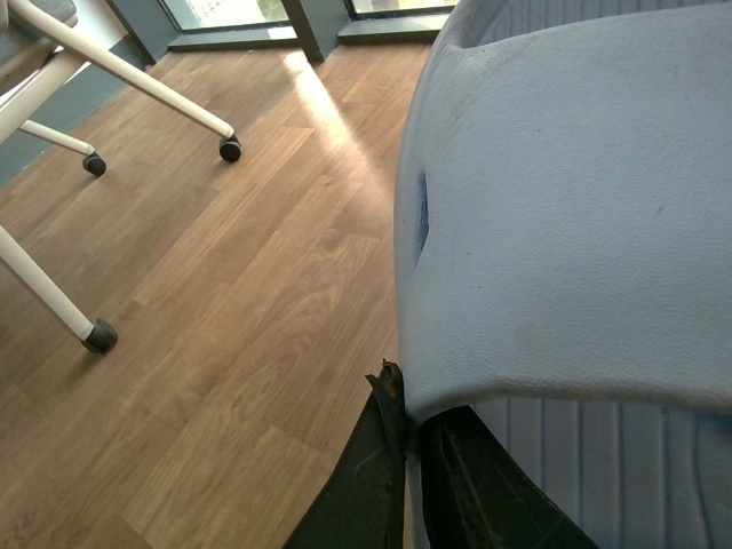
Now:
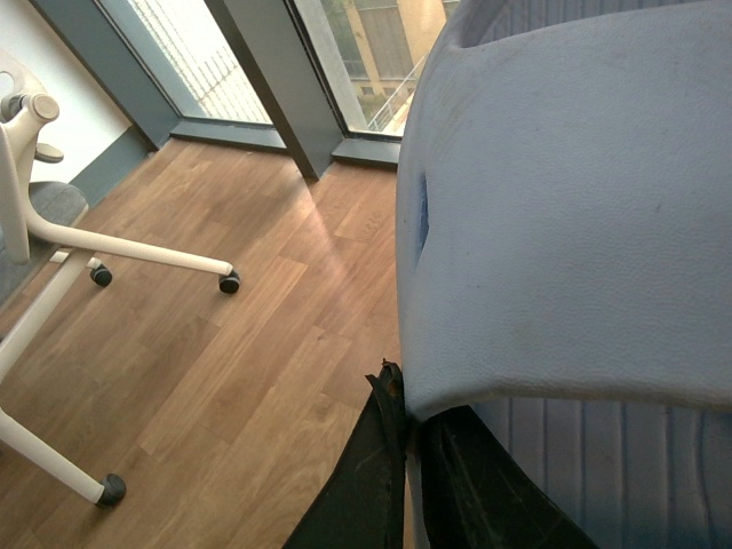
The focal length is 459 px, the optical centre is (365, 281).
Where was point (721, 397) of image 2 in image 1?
on the gripper
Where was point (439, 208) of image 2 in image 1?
on the gripper
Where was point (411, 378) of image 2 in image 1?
on the gripper
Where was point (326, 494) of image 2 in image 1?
on the gripper
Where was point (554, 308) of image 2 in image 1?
on the gripper
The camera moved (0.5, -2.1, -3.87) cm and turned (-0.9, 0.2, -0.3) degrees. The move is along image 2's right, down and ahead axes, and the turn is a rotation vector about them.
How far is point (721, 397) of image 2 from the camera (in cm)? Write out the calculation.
Same point in image 1: it moves with the camera, so can't triangulate
Depth by eye ≈ 5.5 cm
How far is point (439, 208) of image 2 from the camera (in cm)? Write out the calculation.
Same point in image 1: it moves with the camera, so can't triangulate
Depth by eye ≈ 8.4 cm
